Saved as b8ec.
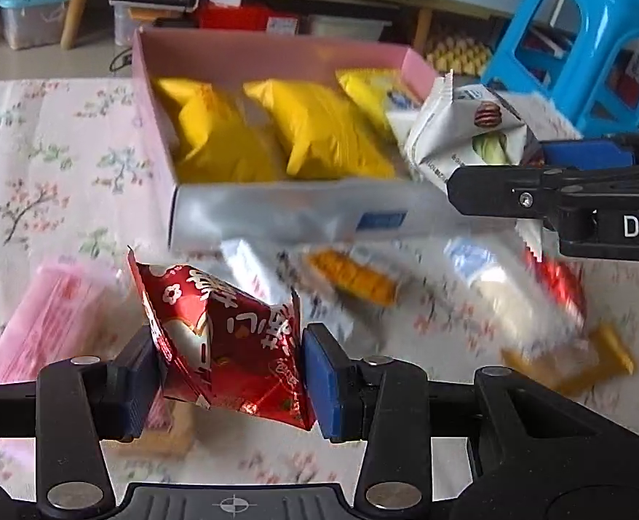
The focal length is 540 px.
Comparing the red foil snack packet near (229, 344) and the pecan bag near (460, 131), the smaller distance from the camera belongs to the red foil snack packet.
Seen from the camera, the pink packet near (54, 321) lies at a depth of 21.2 centimetres.
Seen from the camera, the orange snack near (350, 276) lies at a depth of 26.8 centimetres.
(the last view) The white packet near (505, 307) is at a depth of 30.4 centimetres.
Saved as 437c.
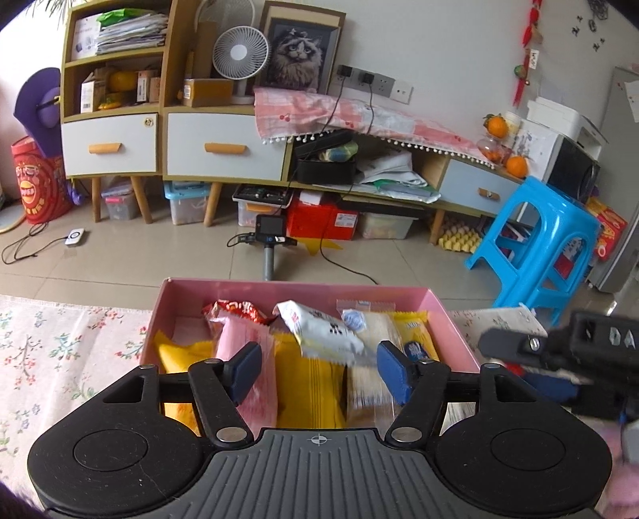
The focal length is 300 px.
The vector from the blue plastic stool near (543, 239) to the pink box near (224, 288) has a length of 95.0 centimetres.
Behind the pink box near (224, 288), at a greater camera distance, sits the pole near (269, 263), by 55.8 centimetres.
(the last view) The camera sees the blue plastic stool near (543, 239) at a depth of 75.0 centimetres.
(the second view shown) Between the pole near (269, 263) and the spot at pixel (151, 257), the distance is 36.7 centimetres.
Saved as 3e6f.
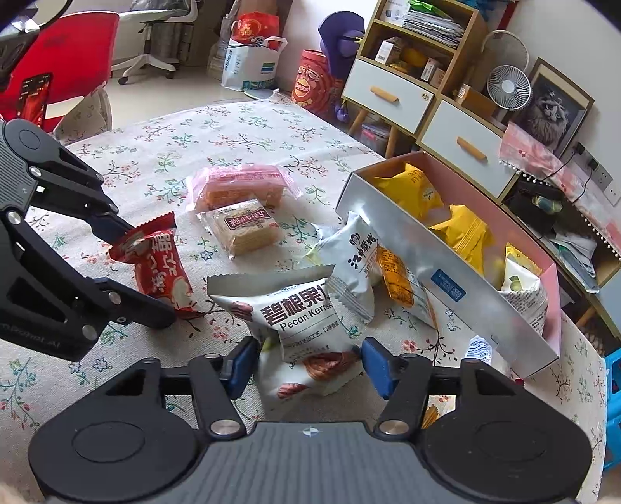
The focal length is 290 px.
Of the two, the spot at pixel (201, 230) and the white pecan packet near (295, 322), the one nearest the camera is the white pecan packet near (295, 322).
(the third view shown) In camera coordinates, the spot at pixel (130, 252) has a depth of 14.3 centimetres.
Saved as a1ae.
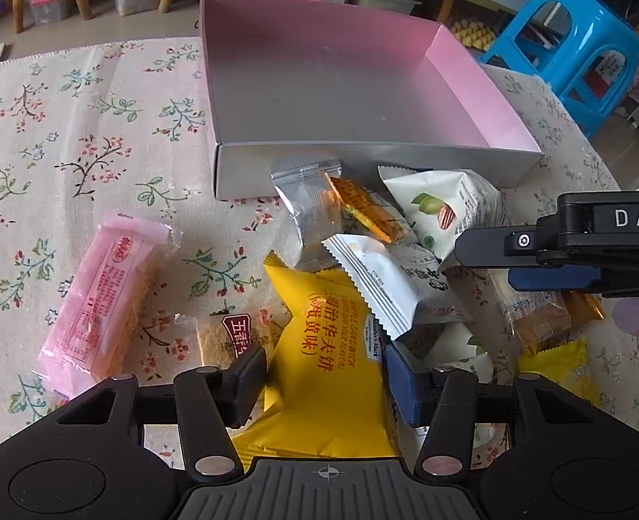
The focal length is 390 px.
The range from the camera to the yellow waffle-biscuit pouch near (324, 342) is 13.6 centimetres.
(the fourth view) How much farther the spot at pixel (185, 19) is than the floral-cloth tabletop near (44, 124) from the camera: 62.3 centimetres.
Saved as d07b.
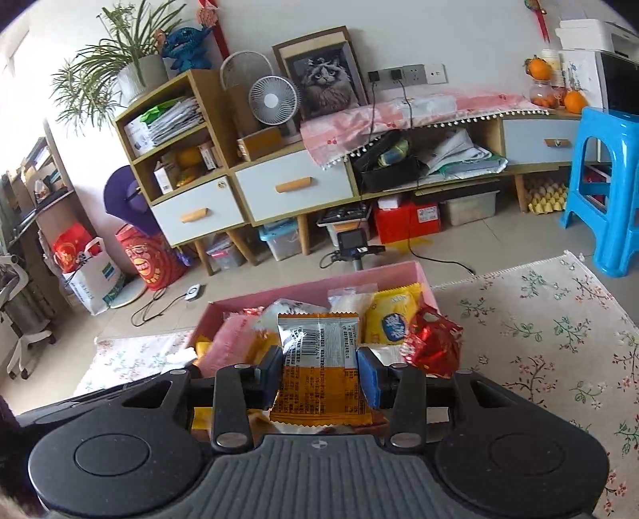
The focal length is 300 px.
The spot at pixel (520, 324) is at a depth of 24.0 centimetres.
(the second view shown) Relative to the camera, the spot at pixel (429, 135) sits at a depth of 87.9 centimetres.
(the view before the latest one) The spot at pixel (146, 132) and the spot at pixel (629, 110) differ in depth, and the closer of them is the spot at pixel (146, 132).
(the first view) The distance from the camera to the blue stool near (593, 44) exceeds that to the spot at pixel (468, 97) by 79.2 centimetres.
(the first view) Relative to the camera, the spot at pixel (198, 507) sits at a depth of 6.0 centimetres.
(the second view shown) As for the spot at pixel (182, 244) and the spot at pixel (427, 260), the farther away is the spot at pixel (427, 260).
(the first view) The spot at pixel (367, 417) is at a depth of 10.0 centimetres.
